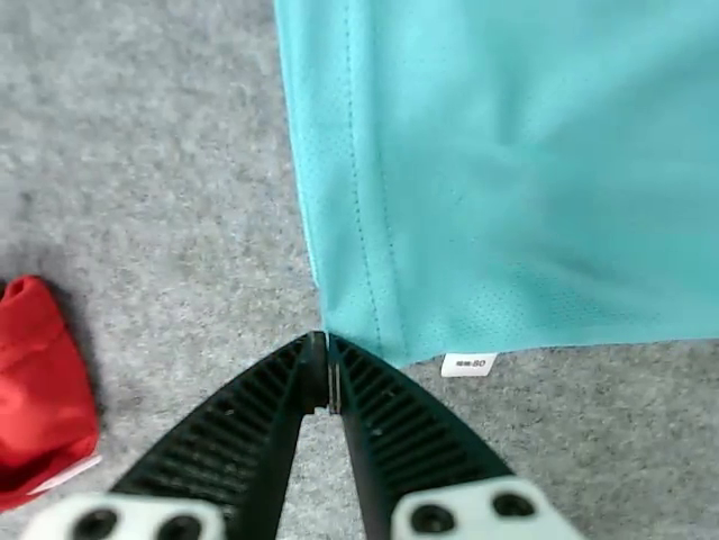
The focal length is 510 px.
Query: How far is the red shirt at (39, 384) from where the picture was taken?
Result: 13.9 cm
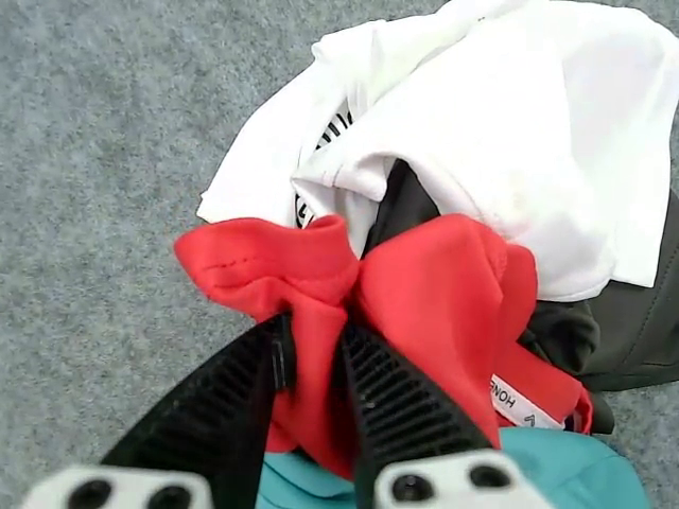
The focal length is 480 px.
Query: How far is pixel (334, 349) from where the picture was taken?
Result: 12.1 cm
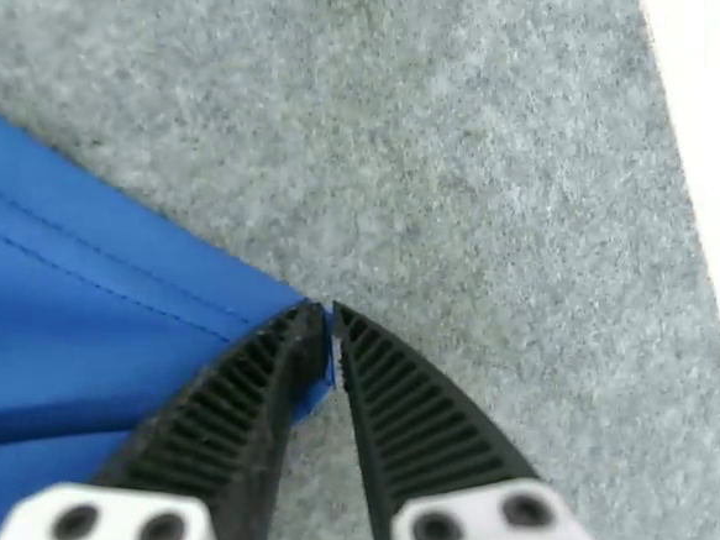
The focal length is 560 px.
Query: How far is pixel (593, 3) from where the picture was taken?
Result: 17.6 cm
